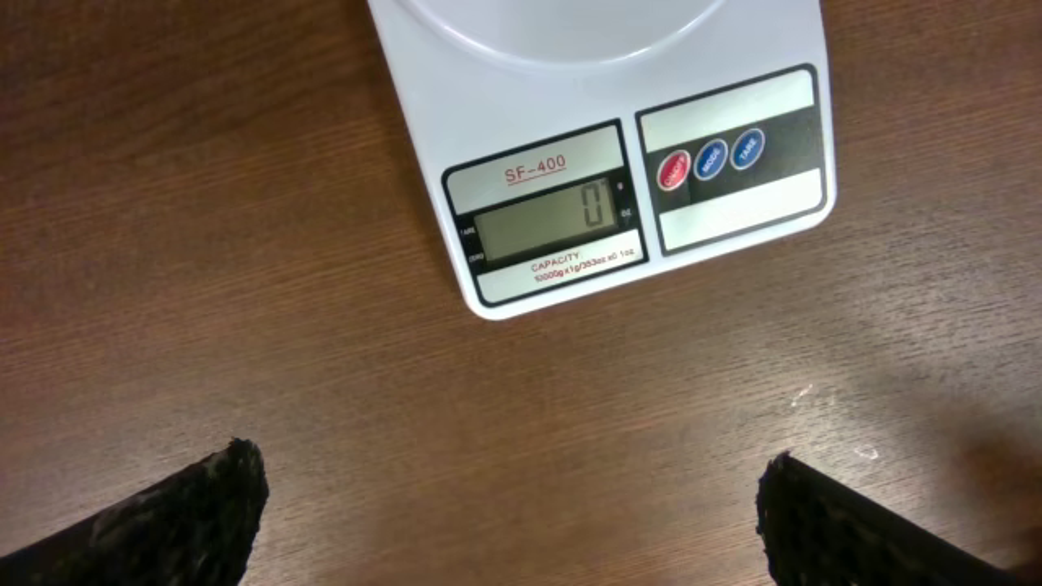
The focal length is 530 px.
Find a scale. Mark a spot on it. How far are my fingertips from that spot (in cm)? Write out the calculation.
Where the fingertips would meet: pixel (516, 480), depth: about 9.5 cm
Scale: pixel (621, 119), depth: about 19.1 cm
Ahead = object depth - fingertip depth = 19.1 - 9.5 = 9.6 cm
Right of the fingertips: about 3.7 cm
Down from the fingertips: about -9.7 cm
Total distance = sqrt(ahead^2 + right^2 + down^2) = sqrt(9.6^2 + 3.7^2 + (-9.7)^2) = 14.1 cm
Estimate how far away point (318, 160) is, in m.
0.209
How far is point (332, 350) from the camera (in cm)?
22.4
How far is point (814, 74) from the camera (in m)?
0.192
